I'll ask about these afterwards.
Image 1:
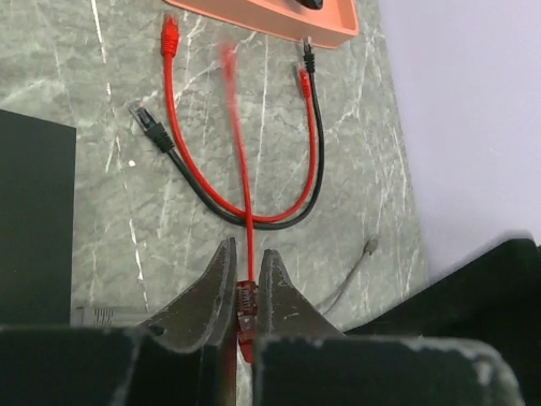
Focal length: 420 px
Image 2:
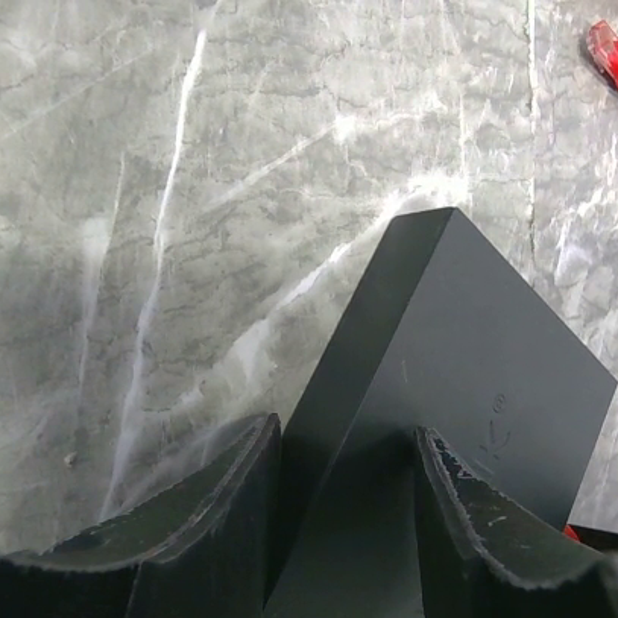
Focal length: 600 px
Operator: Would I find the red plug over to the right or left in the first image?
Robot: left
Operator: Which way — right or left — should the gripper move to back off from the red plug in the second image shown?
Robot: left
